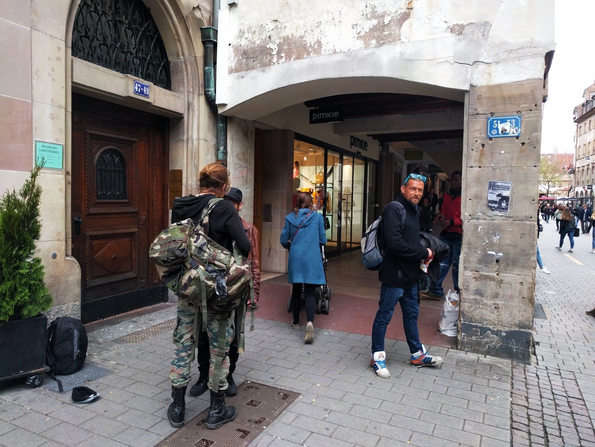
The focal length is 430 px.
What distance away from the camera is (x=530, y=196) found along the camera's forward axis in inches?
172

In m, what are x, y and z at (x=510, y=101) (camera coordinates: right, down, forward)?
(2.18, -1.25, 4.44)

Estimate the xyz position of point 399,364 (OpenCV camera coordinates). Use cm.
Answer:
(102, 142, 436)

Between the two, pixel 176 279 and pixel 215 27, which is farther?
pixel 215 27

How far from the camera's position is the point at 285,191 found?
8797 millimetres

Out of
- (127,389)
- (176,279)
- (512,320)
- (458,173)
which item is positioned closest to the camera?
(176,279)

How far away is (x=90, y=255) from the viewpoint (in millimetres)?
5324

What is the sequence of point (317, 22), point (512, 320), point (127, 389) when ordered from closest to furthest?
point (127, 389) → point (512, 320) → point (317, 22)

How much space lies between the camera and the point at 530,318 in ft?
14.4

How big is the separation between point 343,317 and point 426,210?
6.88m

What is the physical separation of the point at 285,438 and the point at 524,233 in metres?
3.12

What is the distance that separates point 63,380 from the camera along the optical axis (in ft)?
12.4

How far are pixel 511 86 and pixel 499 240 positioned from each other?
158 cm

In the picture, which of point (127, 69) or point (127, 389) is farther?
point (127, 69)

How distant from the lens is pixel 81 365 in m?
3.98

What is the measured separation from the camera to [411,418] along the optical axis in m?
3.28

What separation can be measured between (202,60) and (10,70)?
9.44 feet

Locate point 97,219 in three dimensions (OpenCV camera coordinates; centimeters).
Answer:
(-249, -5, 539)

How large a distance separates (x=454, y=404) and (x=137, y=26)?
19.0ft

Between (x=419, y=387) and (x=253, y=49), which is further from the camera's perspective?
(x=253, y=49)

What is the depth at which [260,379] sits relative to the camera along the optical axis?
3.93 m

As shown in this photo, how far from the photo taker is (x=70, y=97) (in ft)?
15.1

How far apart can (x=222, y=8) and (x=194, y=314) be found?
5.00 metres
